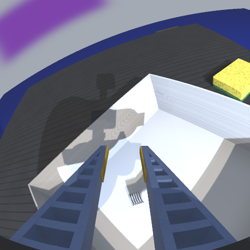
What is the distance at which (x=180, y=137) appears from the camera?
0.800 ft

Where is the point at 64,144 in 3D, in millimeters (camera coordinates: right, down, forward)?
(-131, 43, 327)

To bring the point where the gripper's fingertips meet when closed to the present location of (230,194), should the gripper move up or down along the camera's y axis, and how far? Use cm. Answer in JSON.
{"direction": "down", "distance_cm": 7.0}

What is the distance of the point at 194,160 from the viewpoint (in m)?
0.210

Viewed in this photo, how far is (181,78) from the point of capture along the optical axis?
1.134 ft

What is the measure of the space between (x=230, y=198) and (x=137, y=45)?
1.877 feet

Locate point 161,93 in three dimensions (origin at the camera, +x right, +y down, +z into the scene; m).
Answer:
(0.062, -0.052, 0.260)

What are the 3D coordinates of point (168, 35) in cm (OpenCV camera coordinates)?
(17.5, -36.0, 55.9)

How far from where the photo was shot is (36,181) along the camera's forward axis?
181 millimetres

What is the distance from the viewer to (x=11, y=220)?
23.1 cm

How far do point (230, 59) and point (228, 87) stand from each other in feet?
0.514

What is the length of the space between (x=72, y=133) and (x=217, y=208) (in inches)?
12.18

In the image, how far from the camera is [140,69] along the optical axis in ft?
1.408

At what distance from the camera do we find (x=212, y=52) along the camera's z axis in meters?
0.383

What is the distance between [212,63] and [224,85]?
126mm

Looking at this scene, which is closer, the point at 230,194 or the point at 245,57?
the point at 230,194

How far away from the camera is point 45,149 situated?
33.7 centimetres

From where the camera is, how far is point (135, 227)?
0.175m

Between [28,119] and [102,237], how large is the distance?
1.486ft

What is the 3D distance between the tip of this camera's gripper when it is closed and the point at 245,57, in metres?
0.440

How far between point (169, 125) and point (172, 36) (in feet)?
1.491
